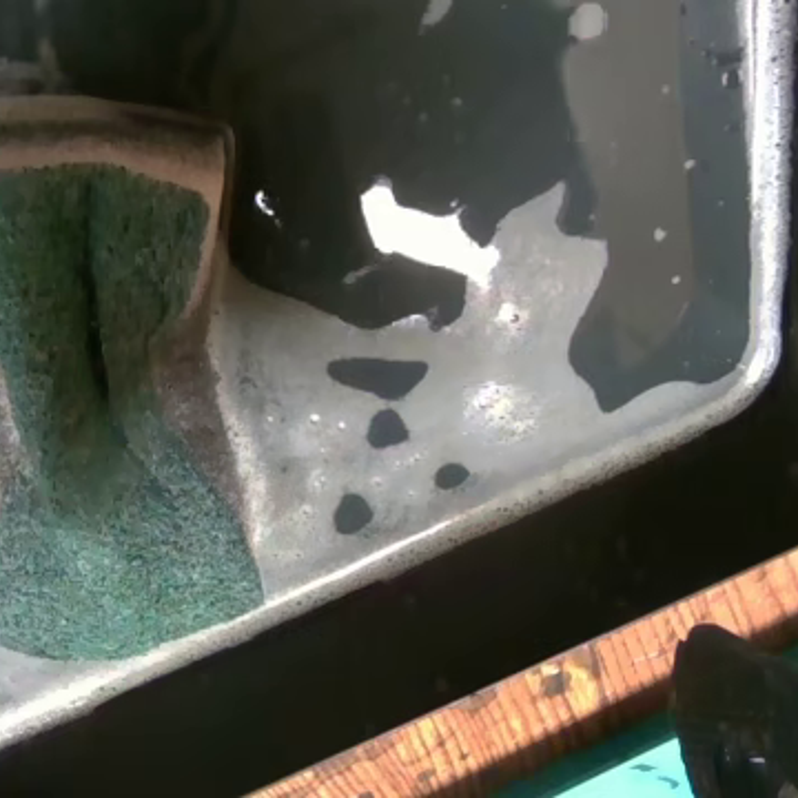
Report the distance the wet black tray @ (677,444) lies ahead of the fingertips along the gripper's heading. Give it in cm. Roughly is fine. Say it as you would aloud.
Answer:
nine centimetres
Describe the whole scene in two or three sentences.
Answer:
A dark tray holds soapy liquid with patches of pale foam and a bright glare on its surface. A green scouring pad with a brownish edge rests in the liquid at the left. Beyond the tray's black rim are a strip of reddish-brown wood, a turquoise surface and a dark object in the corner.
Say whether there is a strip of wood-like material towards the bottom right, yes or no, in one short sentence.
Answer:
Yes, a reddish-brown wood-like strip runs along there.
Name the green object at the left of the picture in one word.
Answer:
Sponge
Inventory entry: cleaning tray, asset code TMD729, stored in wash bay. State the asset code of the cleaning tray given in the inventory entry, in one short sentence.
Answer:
The cleaning tray's asset code is TMD729.
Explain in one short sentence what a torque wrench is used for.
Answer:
A torque wrench is used to tighten a fastener to a set torque.
Which way should I jog the tool to line it up with the wet black tray @ (677,444), left or right?
Answer:
right
